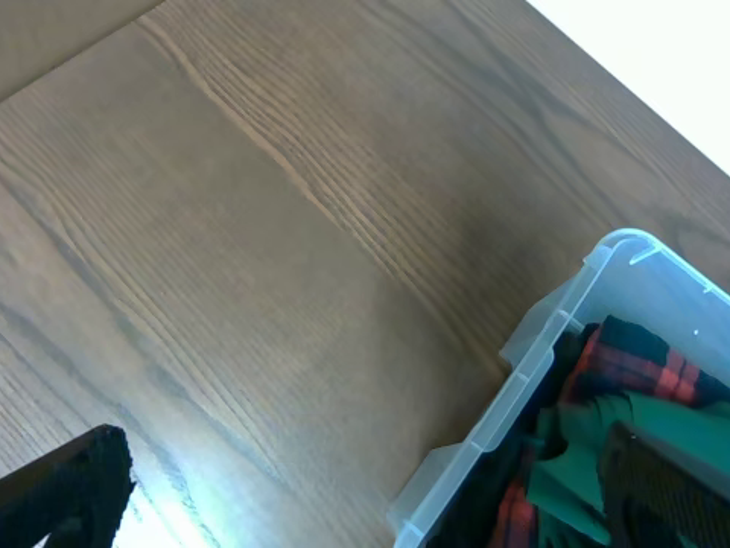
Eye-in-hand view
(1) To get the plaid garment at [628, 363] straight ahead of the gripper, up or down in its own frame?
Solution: down
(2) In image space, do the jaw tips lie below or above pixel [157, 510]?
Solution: above
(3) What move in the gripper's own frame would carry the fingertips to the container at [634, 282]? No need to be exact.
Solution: 209 mm to the right, 93 mm down, 253 mm forward
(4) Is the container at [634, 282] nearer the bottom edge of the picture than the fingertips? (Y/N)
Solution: N
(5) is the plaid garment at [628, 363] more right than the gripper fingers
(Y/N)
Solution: Y
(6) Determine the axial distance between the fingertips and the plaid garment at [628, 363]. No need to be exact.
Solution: 222 mm
